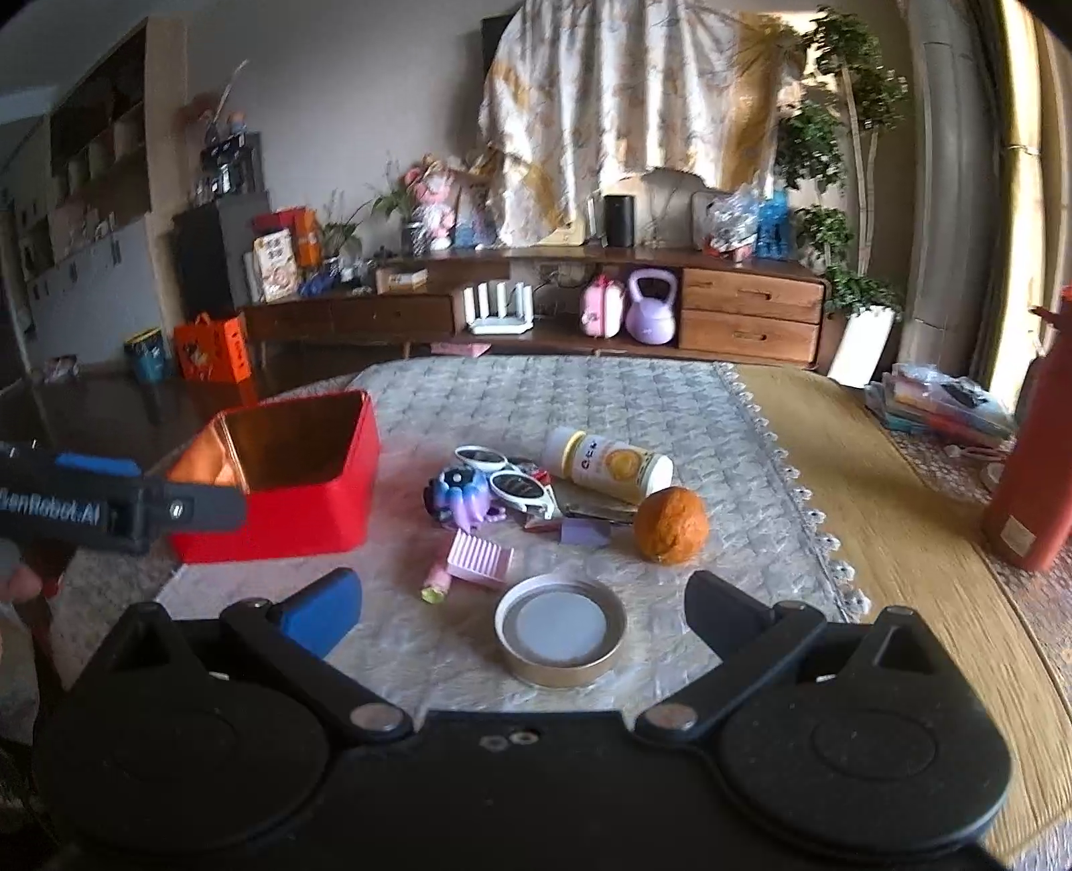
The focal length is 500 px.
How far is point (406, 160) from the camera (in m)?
1.88
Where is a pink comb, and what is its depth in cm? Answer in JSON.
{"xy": [473, 560], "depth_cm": 34.1}
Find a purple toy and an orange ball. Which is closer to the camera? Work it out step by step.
Purple toy: at (463, 500), depth ≈ 36.1 cm
Orange ball: at (671, 524), depth ≈ 31.8 cm
Comparison: 31.8 < 36.1
Closer to the camera: orange ball
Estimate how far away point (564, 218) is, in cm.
173.3
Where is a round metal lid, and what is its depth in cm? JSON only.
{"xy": [561, 630], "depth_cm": 27.7}
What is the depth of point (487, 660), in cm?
28.0
